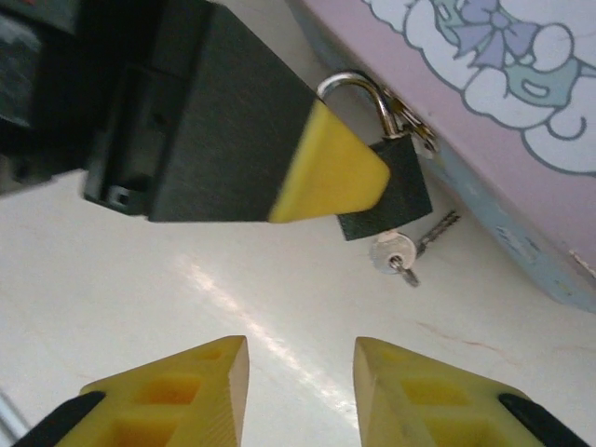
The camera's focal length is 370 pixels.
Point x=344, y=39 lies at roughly 10.6 centimetres from the camera.
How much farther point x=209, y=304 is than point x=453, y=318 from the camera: 3.8 centimetres.
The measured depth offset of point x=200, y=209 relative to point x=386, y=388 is 3.2 centimetres.
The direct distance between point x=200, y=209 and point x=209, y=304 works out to 11.6 centimetres.
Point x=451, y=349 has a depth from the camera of 16.4 centimetres.
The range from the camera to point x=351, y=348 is 17.8 centimetres.
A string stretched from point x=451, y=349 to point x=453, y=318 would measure 1.4 centimetres.
